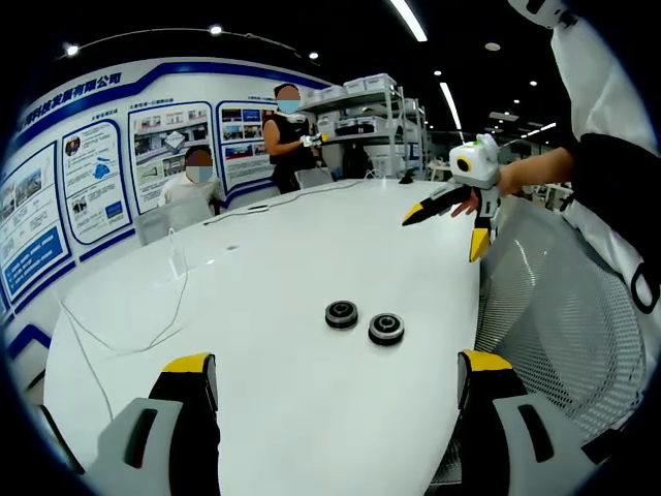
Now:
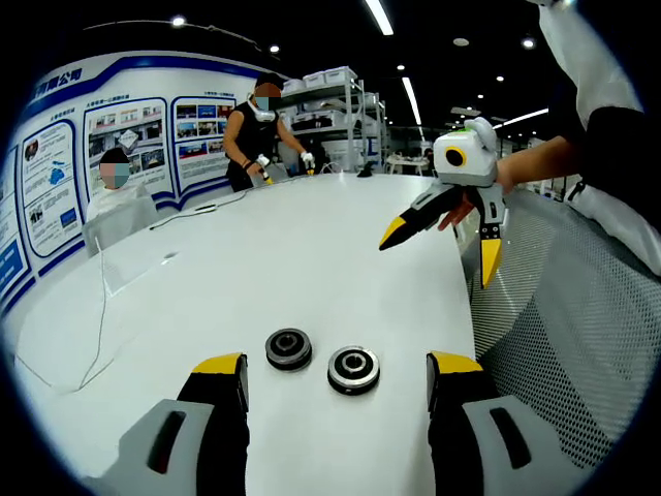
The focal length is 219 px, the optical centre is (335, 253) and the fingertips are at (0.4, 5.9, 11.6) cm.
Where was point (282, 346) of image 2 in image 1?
[338, 311]
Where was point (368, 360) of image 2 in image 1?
[396, 321]
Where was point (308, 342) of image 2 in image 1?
[356, 309]
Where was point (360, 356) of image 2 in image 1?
[391, 319]
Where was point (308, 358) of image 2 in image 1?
[355, 319]
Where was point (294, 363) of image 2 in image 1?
[346, 322]
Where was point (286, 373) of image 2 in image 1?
[339, 330]
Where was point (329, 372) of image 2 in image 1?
[370, 328]
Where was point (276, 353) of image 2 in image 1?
[333, 315]
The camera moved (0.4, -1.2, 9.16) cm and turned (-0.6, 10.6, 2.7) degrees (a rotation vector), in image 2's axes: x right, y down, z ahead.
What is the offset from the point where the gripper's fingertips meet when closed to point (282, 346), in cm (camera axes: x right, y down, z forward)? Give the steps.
Same point in image 1: (338, 311)
Lens distortion: too large to triangulate
Estimated depth ≈ 17.8 cm
Right of the camera ≈ -4.7 cm
Down from the camera ≈ 8.3 cm
Offset = (right, down, depth) - fingertips = (-4.7, 8.3, 17.8) - (0.4, 5.9, 11.6) = (-5.1, 2.4, 6.2) cm
Would closing now pinch that exact spot? no
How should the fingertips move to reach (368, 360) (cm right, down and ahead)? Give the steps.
Same point in image 1: (396, 321)
Lens distortion: too large to triangulate
Estimated depth ≈ 16.3 cm
Right of the camera ≈ 2.7 cm
Down from the camera ≈ 8.8 cm
Offset = (right, down, depth) - fingertips = (2.7, 8.8, 16.3) - (0.4, 5.9, 11.6) = (2.3, 2.9, 4.7) cm
Would closing now pinch that exact spot? no
